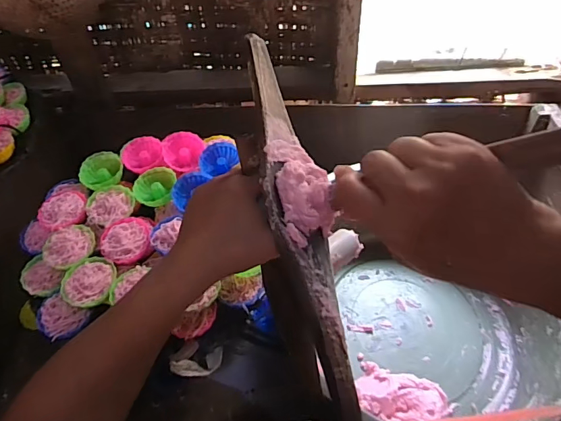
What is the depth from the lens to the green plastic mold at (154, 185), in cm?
61.2
